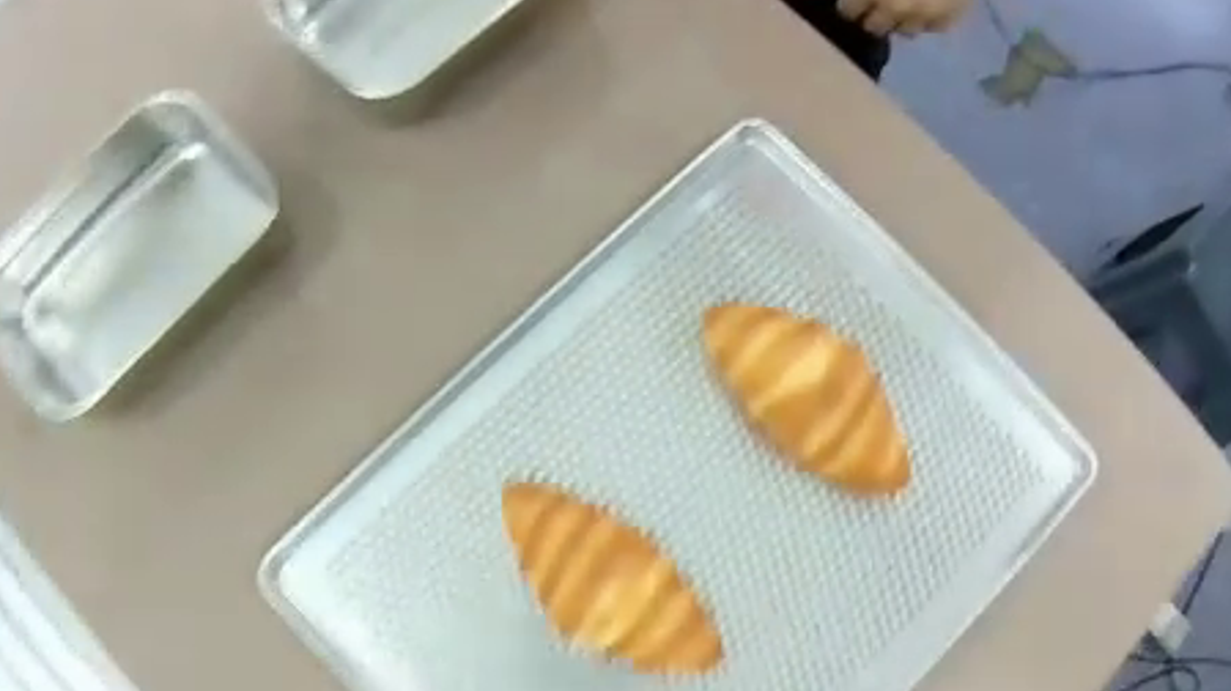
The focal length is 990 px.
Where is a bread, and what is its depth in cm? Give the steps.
Pixel: (604, 582)
Edge pixels: (507, 488), (693, 674)
Span in pixels = √((693 − 507)² + (674 − 488)²) = 263 px
Real span ≈ 14.1 cm
Distance from the camera = focal length × real span ÷ span in pixels = 990 × 14.1 ÷ 263 = 53.1 cm
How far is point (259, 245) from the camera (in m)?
0.573
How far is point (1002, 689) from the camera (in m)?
0.549
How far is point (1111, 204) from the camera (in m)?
1.543
